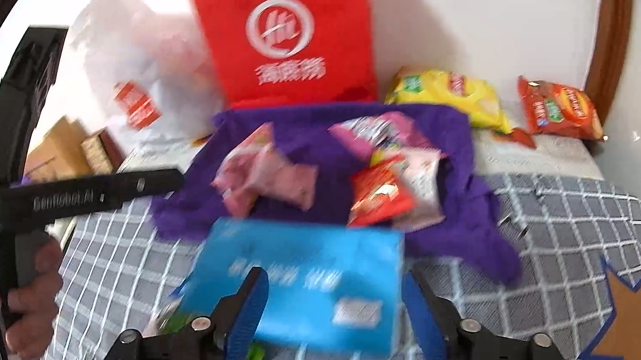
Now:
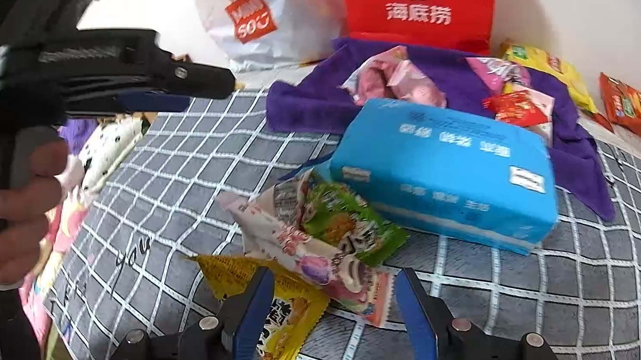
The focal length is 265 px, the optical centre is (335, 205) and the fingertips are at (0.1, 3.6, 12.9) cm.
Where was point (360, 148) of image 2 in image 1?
[200, 297]
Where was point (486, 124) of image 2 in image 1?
[319, 244]
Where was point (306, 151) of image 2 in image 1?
[186, 265]
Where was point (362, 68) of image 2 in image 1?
[223, 166]
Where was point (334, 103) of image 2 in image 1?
[202, 213]
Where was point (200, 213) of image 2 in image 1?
[122, 325]
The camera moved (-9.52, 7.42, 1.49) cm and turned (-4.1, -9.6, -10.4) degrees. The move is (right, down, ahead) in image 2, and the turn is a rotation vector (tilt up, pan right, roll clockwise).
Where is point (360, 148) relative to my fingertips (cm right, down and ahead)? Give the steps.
Same point in image 1: (200, 297)
Lens distortion: too large to triangulate
Estimated depth: about 17.2 cm
Right of the camera = (x - centre x) * depth / focal length = (360 - 335) * 17.2 / 265 = 1.6 cm
Down from the camera = (y - centre y) * depth / focal length = (148 - 205) * 17.2 / 265 = -3.7 cm
Offset = (right, down, depth) - fingertips = (1.6, -3.7, 17.2) - (0.1, 3.6, 12.9) = (1.5, -7.3, 4.3) cm
Between the fingers? no
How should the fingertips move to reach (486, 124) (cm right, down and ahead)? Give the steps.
Same point in image 1: (319, 244)
Lens distortion: too large to triangulate
Estimated depth: about 16.7 cm
Right of the camera: about 11.3 cm
Down from the camera: about -6.1 cm
Offset = (right, down, depth) - fingertips = (11.3, -6.1, 16.7) - (0.1, 3.6, 12.9) = (11.2, -9.7, 3.8) cm
Between the fingers? no
